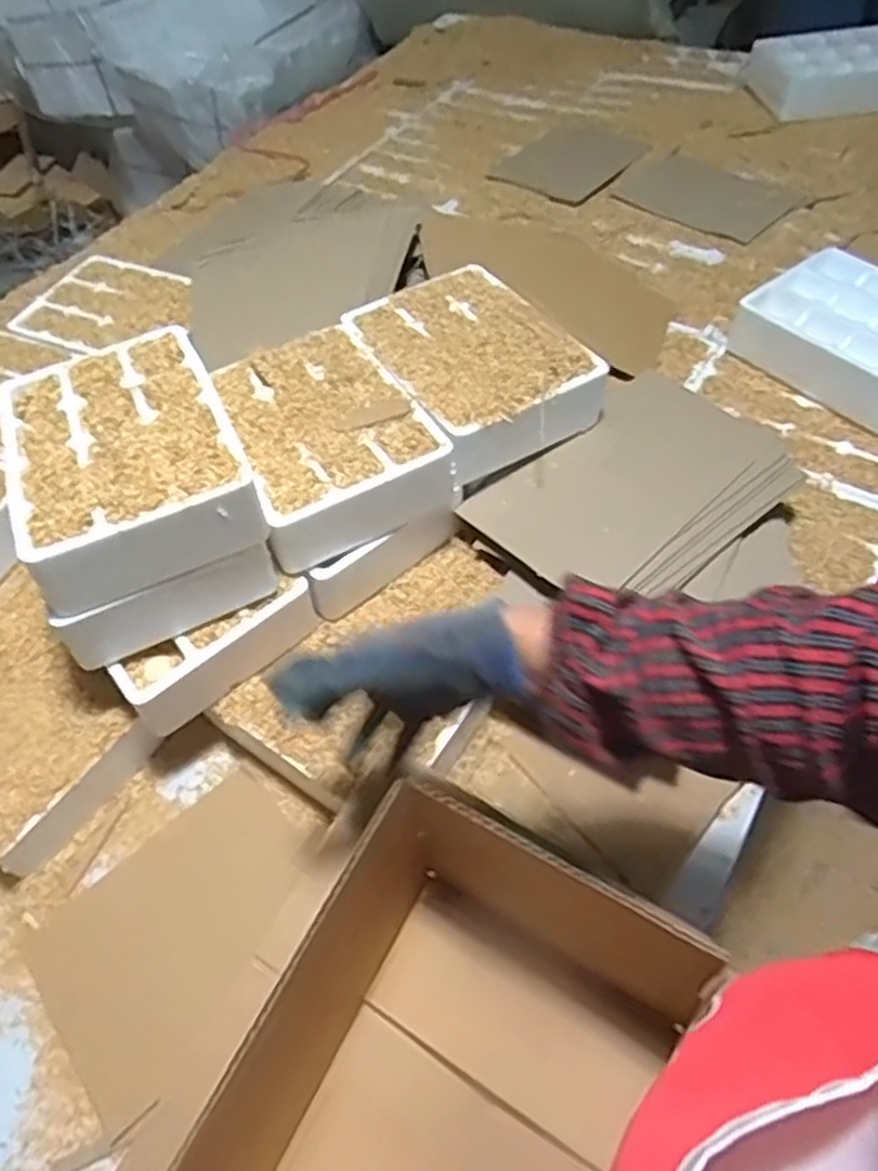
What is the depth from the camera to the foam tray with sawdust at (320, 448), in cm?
79.0
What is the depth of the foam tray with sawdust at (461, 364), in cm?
84.4
